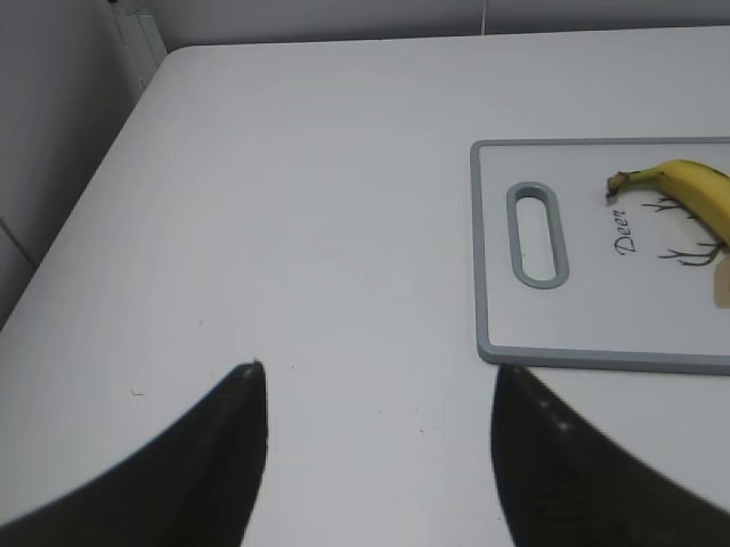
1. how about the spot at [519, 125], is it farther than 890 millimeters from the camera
Nope.
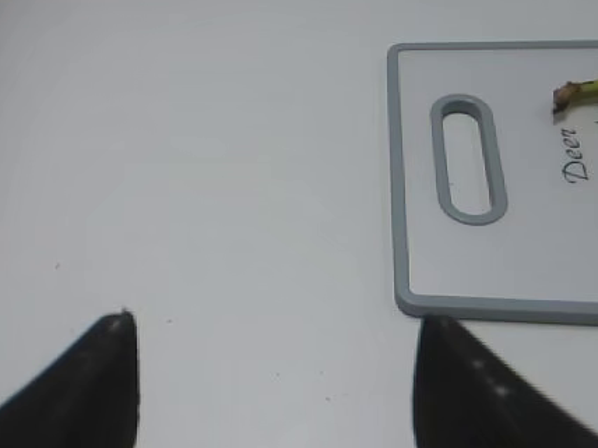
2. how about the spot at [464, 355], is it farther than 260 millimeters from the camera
Nope.
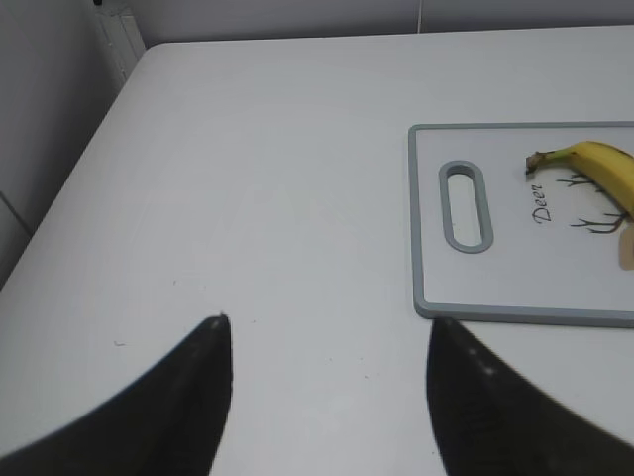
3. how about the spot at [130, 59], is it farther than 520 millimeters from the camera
Yep.
